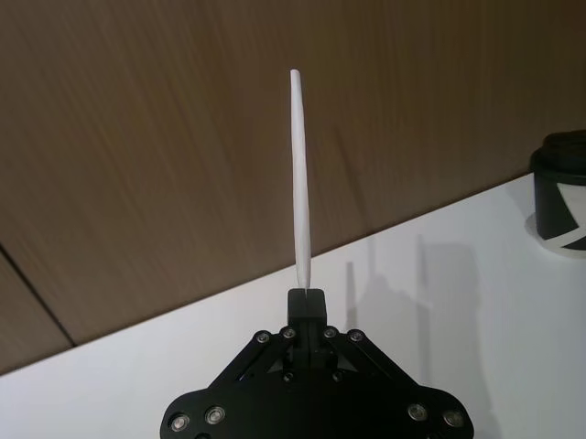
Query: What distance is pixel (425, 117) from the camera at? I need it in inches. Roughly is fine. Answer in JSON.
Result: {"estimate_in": 17}
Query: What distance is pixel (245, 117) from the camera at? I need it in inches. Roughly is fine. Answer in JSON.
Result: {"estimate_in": 15}
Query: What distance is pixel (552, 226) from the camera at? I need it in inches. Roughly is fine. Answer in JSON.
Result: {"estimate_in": 14}
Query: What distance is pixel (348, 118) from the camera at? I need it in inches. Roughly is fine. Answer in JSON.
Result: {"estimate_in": 16}
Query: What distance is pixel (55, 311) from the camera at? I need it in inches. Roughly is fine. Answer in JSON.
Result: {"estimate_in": 16}
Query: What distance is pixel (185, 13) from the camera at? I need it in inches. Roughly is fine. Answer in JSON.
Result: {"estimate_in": 12}
